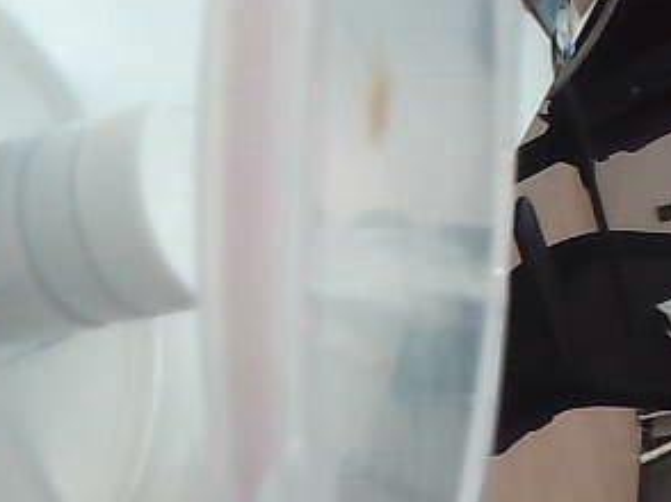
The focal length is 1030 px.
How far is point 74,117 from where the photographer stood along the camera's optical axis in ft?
0.800

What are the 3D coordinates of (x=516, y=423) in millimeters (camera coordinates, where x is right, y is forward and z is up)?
(256, 1444, -244)

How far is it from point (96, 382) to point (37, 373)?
0.018 metres

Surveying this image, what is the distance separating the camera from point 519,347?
4.498 feet

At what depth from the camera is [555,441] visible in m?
3.337

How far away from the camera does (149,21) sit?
0.894ft

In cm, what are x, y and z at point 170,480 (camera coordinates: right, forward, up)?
(-3.8, 23.8, -5.3)

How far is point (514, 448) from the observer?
2.936 metres

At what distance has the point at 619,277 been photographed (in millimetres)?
1573

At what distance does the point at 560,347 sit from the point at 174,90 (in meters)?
1.136

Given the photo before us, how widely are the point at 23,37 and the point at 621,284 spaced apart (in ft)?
4.644

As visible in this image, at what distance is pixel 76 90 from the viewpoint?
0.808 ft

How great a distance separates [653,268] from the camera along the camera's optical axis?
158.4 centimetres

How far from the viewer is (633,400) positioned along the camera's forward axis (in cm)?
136.7

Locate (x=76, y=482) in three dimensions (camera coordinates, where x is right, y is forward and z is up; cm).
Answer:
(-5.2, 21.2, -4.7)
